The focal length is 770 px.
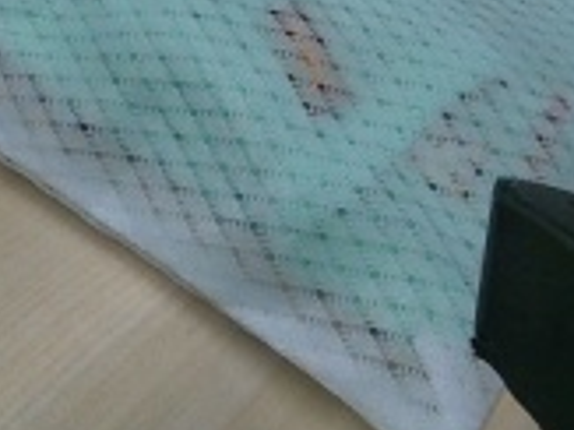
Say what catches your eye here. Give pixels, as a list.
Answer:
- mesh [202,44]

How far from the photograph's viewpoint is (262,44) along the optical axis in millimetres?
194

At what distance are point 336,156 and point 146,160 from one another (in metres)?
0.046

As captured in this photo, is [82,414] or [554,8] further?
[554,8]

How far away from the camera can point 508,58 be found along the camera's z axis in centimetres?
21.8

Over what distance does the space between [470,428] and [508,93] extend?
0.087 meters

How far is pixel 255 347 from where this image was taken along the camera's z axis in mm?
179

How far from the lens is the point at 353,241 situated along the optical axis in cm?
18.6

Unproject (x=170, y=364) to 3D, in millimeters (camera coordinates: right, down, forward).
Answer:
(-27, 34, 173)

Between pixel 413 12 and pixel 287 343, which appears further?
pixel 413 12

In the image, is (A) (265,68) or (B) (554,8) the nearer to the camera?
(A) (265,68)

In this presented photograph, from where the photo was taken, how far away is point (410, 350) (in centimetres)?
18.2

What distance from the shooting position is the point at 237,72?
0.623ft

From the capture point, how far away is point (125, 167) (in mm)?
186

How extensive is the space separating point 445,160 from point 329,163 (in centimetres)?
3.1

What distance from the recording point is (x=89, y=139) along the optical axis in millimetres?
186

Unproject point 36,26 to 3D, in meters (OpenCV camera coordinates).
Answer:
(-0.066, -0.050, 0.194)

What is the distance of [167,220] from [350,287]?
4.6 centimetres
